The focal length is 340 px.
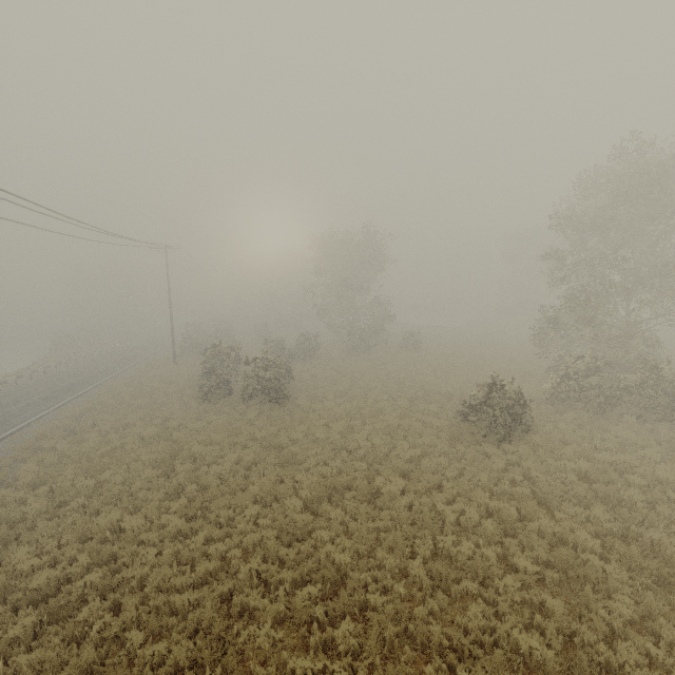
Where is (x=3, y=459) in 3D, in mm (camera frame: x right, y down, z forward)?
(-15470, 5645, 15641)

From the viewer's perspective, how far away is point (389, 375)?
2589cm

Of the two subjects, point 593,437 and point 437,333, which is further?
point 437,333

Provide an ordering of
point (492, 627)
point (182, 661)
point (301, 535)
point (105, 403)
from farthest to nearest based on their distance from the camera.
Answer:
point (105, 403)
point (301, 535)
point (492, 627)
point (182, 661)

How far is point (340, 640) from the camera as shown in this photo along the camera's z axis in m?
6.62

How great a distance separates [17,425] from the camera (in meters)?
19.5

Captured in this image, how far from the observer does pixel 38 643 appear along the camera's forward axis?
7.14 metres

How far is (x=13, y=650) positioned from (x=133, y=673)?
3.11m

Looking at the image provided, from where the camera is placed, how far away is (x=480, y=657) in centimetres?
632

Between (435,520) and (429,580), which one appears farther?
(435,520)

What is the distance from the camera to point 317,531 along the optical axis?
945 centimetres

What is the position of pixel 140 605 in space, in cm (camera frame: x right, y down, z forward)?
(-467, 637, 802)

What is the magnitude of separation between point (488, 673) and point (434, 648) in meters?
0.95

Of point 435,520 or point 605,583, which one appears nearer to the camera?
point 605,583

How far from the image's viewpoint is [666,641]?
641cm

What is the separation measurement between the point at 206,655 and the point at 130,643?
1.85 m

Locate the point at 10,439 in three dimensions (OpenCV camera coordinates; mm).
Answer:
(-17147, 5329, 17672)

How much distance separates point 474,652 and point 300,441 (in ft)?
34.7

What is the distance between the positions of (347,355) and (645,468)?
2472 centimetres

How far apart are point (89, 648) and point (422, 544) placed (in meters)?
7.76

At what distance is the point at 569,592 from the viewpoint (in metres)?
7.66

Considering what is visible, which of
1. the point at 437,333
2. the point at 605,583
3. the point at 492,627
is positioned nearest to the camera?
the point at 492,627
